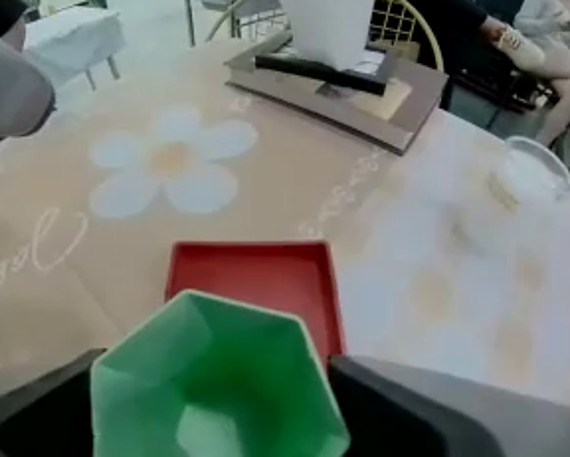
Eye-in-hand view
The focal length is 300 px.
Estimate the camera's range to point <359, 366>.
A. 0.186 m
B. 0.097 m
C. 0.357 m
B. 0.097 m
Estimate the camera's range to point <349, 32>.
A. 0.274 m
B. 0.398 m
A. 0.274 m
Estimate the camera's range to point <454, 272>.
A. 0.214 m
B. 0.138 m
A. 0.214 m
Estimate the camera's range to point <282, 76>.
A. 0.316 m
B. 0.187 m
A. 0.316 m
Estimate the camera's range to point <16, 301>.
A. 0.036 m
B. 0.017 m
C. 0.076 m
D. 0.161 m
D. 0.161 m
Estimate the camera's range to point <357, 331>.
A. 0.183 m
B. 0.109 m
A. 0.183 m
